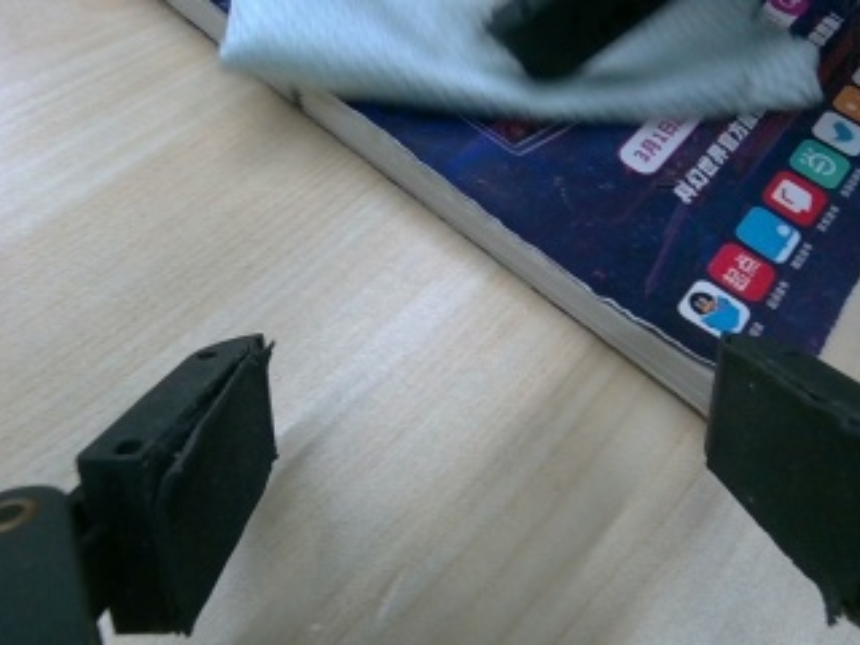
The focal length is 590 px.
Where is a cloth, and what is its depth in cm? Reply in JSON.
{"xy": [705, 63], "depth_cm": 14.8}
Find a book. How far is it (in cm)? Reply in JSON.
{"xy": [694, 229], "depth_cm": 13.3}
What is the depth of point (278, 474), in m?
0.110
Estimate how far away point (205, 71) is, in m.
0.154
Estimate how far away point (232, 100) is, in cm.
15.1
